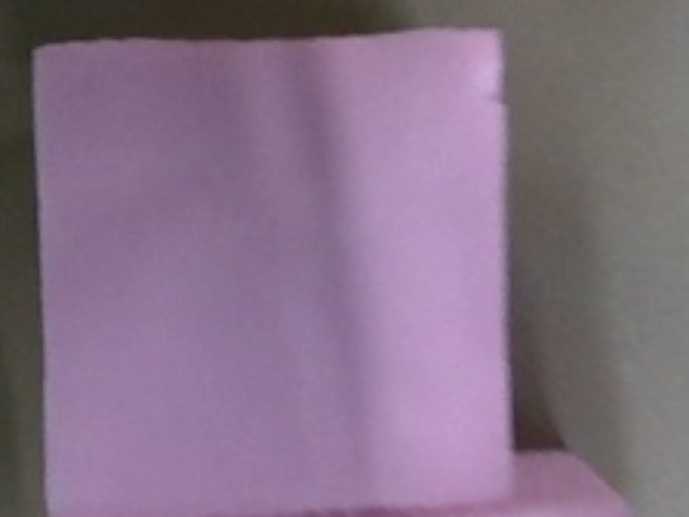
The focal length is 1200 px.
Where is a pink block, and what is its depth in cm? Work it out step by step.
Position in the image: (269, 213)
Edges: (267, 42), (281, 512)
Size in pixels = sqrt((281 - 267)^2 + (512 - 42)^2) = 470 px
Real size: about 6.1 cm
Distance = focal length * real size / size in pixels = 1200 * 6.1 / 470 = 15.6 cm
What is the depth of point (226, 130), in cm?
15.3
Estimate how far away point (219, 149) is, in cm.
15.3
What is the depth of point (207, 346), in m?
0.15
